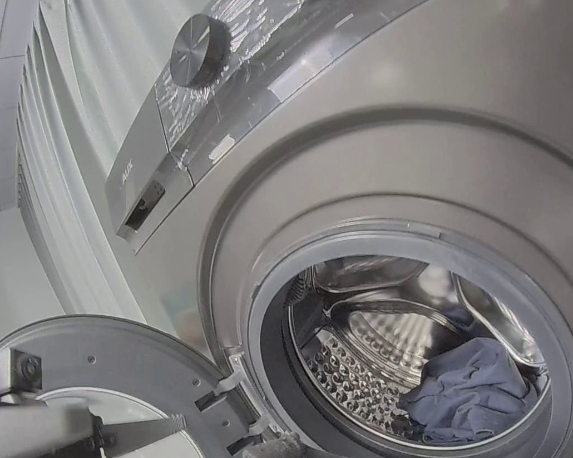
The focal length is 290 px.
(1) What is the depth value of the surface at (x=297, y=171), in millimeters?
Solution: 217 millimeters.
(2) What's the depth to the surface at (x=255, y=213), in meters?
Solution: 0.252 meters.
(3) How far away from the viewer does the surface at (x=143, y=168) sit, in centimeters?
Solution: 30.3 centimeters.
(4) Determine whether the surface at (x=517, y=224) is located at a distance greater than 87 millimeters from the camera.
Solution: Yes.
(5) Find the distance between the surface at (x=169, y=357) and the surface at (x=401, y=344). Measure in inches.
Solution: 17.4 inches.
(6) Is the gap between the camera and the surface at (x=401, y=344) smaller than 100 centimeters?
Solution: Yes.
